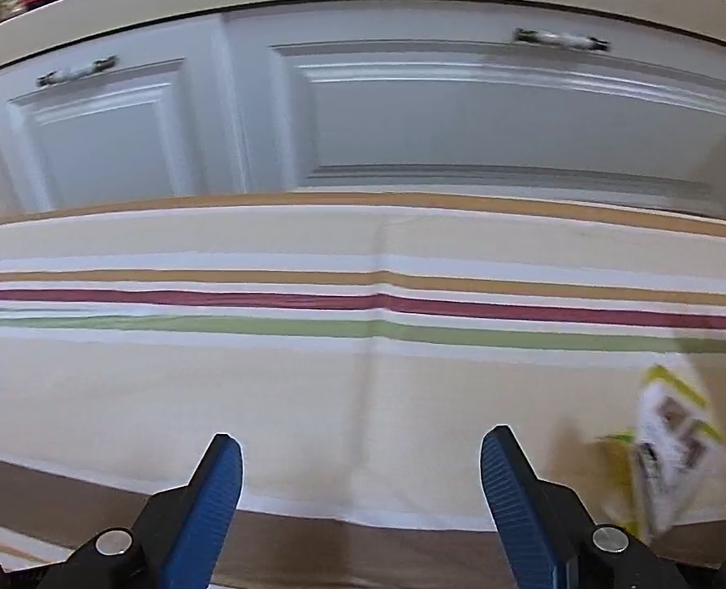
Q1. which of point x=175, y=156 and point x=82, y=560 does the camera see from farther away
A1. point x=175, y=156

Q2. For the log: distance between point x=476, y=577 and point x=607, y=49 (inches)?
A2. 22.2 inches

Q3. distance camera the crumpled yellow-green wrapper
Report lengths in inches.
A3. 5.4 inches

